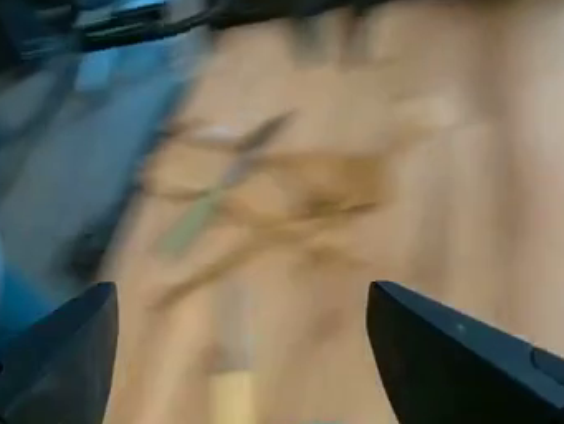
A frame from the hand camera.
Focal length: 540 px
Next, the distance between pixel 68,358 and pixel 93,189.
A: 4.39 m
B: 2.08 m
B: 2.08 m
Which is nearer to us in this shot, pixel 480,199 or pixel 68,358?
A: pixel 480,199
B: pixel 68,358
B: pixel 68,358
How far is pixel 394,156 from me, looking through this camera?
A: 0.85 m
B: 0.56 m
B: 0.56 m
depth from camera for pixel 325,168
A: 0.38 m
B: 0.84 m
C: 0.57 m
C: 0.57 m
Quick sanity check: pixel 301,168 more than 0.9 m out from the camera?
A: No
B: Yes
A: No
Looking at this photo, what's the depth of pixel 93,189?
A: 0.67 m
B: 2.02 m
C: 1.40 m
D: 0.97 m
B: 2.02 m
